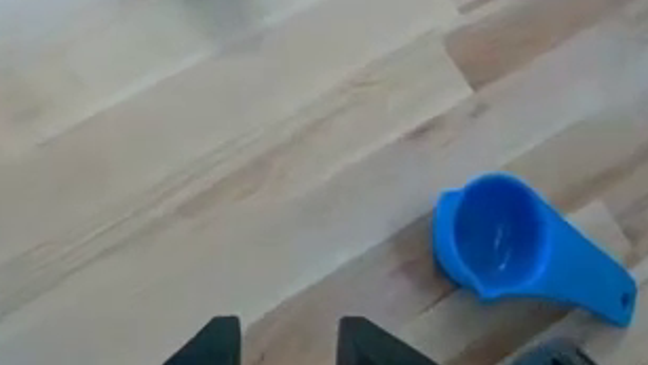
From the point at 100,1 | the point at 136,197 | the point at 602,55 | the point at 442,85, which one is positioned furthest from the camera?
the point at 602,55

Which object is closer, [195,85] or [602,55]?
[195,85]

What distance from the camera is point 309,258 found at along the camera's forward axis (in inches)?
14.28

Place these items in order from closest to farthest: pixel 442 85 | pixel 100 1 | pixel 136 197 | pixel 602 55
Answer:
pixel 136 197, pixel 100 1, pixel 442 85, pixel 602 55

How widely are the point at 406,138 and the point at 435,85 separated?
0.127 ft

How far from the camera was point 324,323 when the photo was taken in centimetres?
35.6

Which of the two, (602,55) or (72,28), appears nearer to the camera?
(72,28)

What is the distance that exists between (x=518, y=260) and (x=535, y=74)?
12.1 cm

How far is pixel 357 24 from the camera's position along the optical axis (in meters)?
0.41

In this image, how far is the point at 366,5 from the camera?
1.355 ft

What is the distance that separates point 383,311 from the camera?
366 millimetres

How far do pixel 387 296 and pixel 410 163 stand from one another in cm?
7.7

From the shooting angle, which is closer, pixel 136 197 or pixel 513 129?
pixel 136 197

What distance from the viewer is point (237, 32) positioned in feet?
1.27

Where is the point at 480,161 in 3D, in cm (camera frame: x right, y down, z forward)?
(8.7, -1.1, 40.6)

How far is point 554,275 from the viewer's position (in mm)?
369

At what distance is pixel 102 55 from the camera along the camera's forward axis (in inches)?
14.23

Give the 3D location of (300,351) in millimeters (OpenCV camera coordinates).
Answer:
(-12, 87, 348)

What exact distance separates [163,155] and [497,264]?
0.19 metres

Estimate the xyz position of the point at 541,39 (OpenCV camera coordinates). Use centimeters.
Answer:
(12.9, -8.6, 43.9)

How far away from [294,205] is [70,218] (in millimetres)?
117

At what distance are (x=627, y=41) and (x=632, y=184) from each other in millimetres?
93

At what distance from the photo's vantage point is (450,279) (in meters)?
0.38
